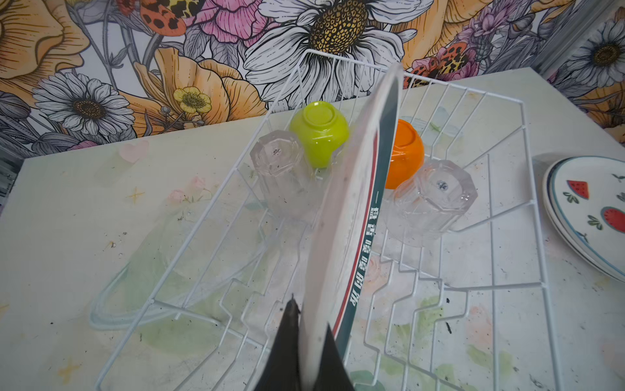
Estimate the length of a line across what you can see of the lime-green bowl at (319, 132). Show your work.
Real span ≈ 7.9 cm
Edge pixels: (306, 106), (334, 151)
Span in pixels = √((334 − 306)² + (151 − 106)²) = 53 px
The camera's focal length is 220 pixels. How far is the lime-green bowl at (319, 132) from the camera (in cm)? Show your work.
Distance from the camera = focal length × real span ÷ span in pixels = 220 × 7.9 ÷ 53 = 32.8 cm
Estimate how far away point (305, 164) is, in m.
0.27
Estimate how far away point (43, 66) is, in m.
0.32
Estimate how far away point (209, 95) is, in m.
0.41
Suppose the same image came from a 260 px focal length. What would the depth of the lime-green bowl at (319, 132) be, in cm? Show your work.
Distance from the camera = focal length × real span ÷ span in pixels = 260 × 7.9 ÷ 53 = 38.8 cm
